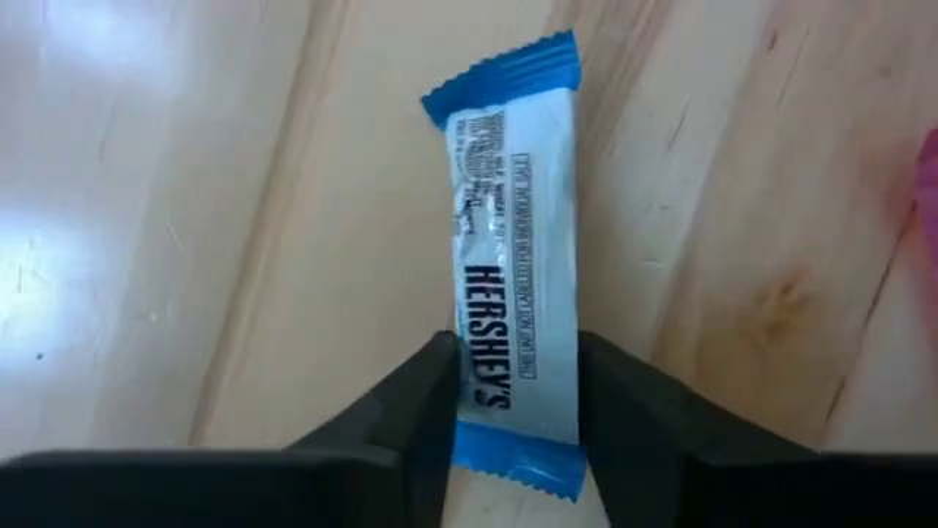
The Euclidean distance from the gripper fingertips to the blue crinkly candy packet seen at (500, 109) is 2.1 inches.
